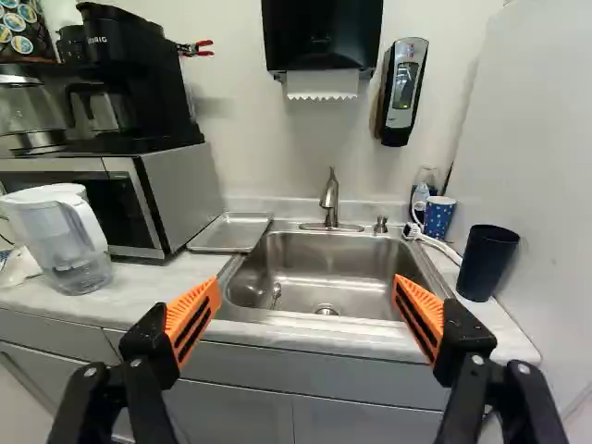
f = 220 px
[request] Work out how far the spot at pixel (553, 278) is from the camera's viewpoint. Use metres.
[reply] around 0.383 metres
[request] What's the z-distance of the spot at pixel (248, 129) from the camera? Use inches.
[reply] around 33.8 inches
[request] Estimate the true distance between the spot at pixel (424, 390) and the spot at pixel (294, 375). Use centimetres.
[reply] around 28.6 centimetres
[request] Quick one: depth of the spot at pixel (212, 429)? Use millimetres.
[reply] around 670 millimetres
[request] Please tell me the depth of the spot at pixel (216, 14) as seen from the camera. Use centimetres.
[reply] around 70.4 centimetres
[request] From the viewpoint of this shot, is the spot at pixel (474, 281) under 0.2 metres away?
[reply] no
